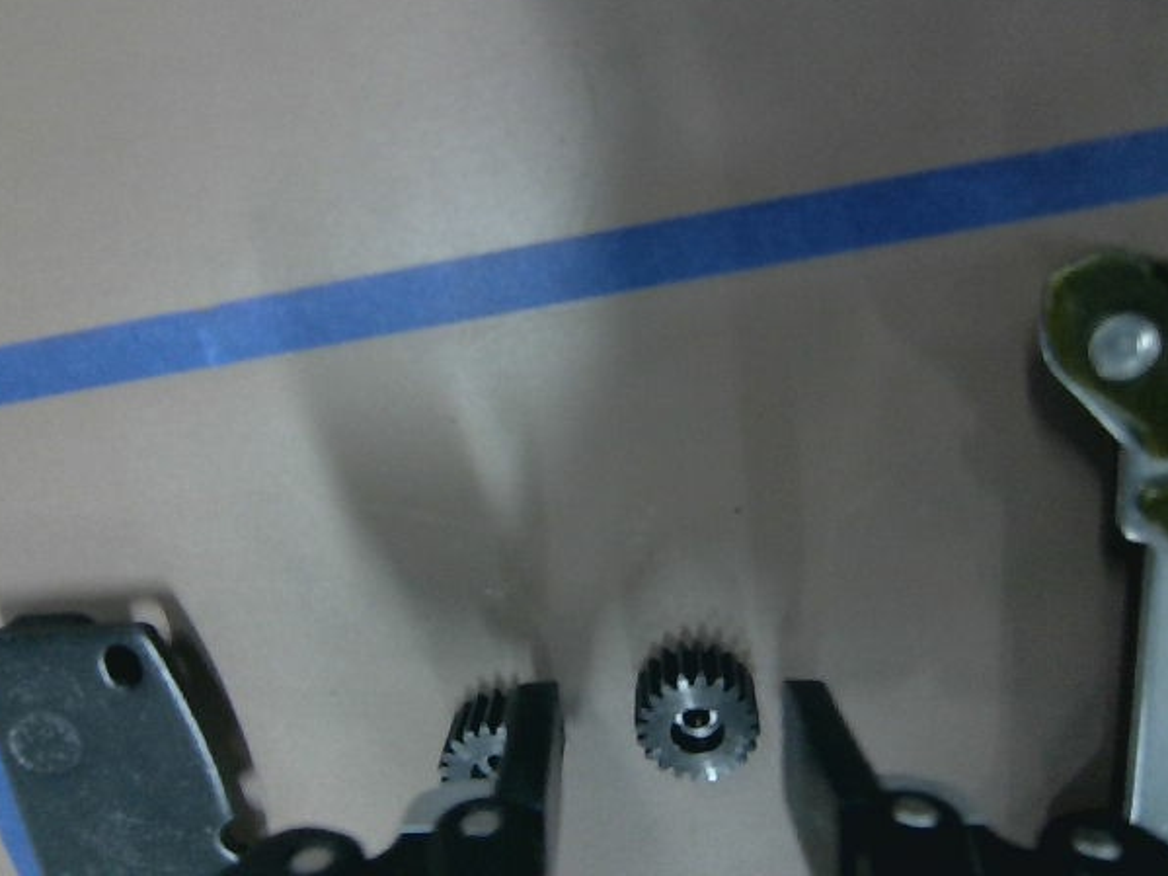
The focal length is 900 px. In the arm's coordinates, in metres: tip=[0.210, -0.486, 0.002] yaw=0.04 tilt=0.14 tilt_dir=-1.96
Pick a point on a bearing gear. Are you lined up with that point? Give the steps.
Bearing gear: at (697, 715)
Going straight down, the gripper lands at: (670, 735)
Error right in the image ~ 0.005 m
Error up in the image ~ 0.003 m
Image right, in the arm's axes = (cos(yaw), sin(yaw)) = (cos(0.04), sin(0.04)) = (0.999, 0.040)
Image up, in the arm's axes = (-sin(yaw), cos(yaw)) = (-0.040, 0.999)
Move = error right * image right + error up * image up = 0.005 * (0.999, 0.040) + 0.003 * (-0.040, 0.999) = (0.005, 0.003) m
New position = tip + move = (0.210, -0.486) + (0.005, 0.003) = (0.215, -0.483) m
Length of the move = sqrt(0.005**2 + 0.003**2) = 0.006 m
Lined up (within 0.02 m)? 0.006 < 0.02, so yes
